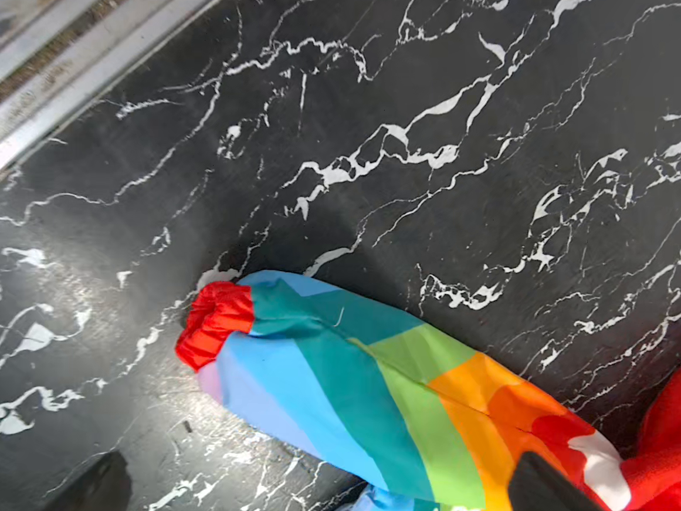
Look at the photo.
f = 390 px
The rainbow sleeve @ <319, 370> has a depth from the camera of 21.8 centimeters.
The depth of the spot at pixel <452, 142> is 25.2 centimeters.
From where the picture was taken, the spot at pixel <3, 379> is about 23.2 centimeters away.
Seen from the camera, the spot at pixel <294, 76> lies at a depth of 21.8 centimeters.
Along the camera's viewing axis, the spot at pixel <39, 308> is 22.4 centimeters out.
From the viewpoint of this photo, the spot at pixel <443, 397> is 26.6 centimeters away.
